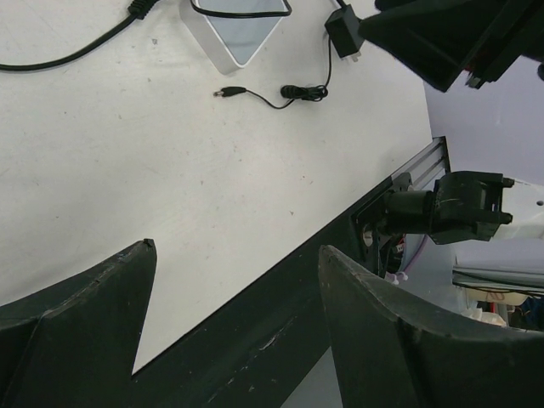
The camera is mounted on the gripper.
line length the surface at [270, 328] to the surface at [233, 356] ... 0.052 m
estimated depth of the surface at [233, 356] ... 0.325 m
camera-nearest of the surface at [270, 328] and the surface at [399, 333] ... the surface at [399, 333]
the surface at [484, 106] compared to the surface at [81, 363], nearer ... the surface at [81, 363]
